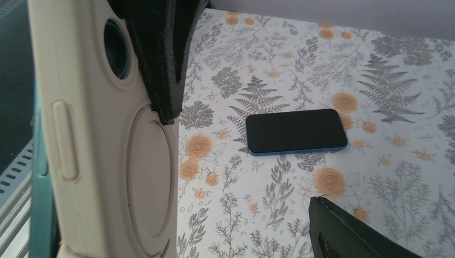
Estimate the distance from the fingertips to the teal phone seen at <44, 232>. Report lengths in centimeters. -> About 6.2 centimeters.
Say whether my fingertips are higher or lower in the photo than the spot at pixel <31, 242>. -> In the photo, the fingertips appear higher than the spot at pixel <31, 242>.
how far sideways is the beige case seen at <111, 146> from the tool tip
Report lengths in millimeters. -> It comes to 30 millimeters to the left.
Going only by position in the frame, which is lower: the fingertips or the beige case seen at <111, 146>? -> In the frame, the fingertips appear lower than the beige case seen at <111, 146>.
